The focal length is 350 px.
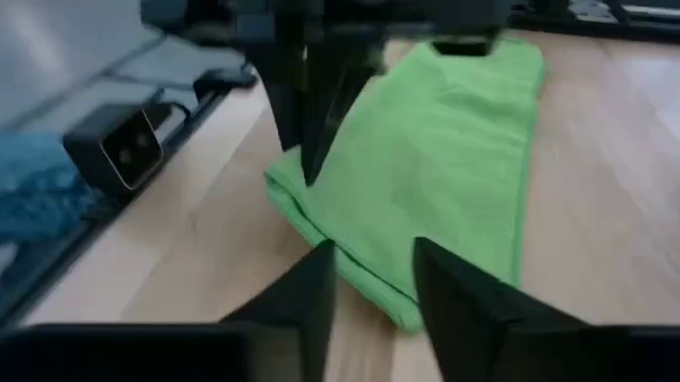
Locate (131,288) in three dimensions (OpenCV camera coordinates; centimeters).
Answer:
(-11.4, 5.3, 18.9)

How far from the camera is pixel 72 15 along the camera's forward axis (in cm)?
262.7

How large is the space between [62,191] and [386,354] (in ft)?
0.770

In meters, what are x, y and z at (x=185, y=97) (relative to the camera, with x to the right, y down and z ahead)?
(-0.150, -0.091, 0.337)

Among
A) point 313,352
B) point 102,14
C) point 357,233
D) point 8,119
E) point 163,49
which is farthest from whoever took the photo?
point 102,14

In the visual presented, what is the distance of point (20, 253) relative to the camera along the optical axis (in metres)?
0.202

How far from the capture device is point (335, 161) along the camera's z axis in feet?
0.844

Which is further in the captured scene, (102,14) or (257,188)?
(102,14)

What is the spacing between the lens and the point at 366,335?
0.174 m

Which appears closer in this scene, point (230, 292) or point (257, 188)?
point (230, 292)

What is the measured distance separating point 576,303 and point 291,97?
0.629ft

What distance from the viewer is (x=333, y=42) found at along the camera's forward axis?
0.527ft

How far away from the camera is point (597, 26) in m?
0.483

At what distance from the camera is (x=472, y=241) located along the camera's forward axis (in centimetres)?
21.5

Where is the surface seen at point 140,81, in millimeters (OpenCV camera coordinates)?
(-1135, -625, 1962)

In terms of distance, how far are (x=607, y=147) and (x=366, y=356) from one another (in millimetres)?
281

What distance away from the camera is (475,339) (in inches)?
2.62

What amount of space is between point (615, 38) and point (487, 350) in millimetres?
611

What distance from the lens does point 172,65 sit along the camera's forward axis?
6.914ft

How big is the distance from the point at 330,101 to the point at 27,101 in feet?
7.525

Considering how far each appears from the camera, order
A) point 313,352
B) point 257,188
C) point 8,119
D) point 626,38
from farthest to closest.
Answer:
1. point 8,119
2. point 626,38
3. point 257,188
4. point 313,352

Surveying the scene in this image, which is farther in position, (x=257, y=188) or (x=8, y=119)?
(x=8, y=119)

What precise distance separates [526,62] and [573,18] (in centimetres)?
17.4
